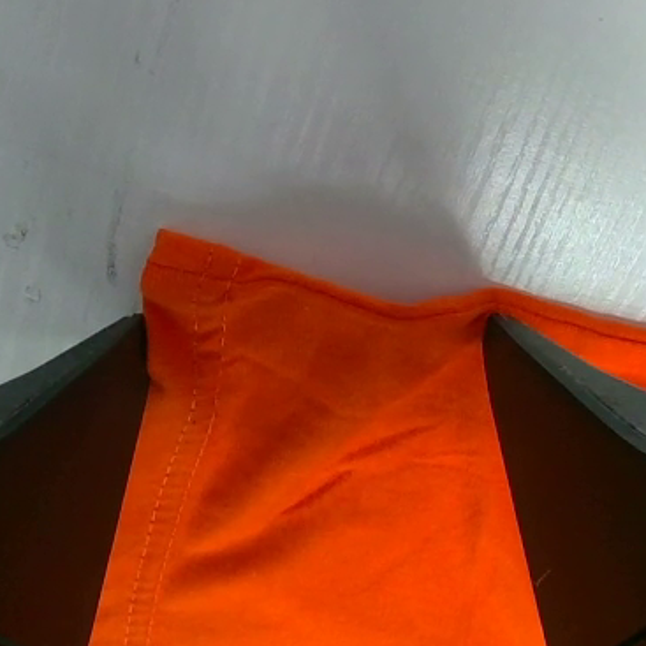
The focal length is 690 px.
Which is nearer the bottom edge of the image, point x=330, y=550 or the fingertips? point x=330, y=550
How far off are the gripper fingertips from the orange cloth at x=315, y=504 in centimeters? 5.2 centimetres
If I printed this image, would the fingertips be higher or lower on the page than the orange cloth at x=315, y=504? higher
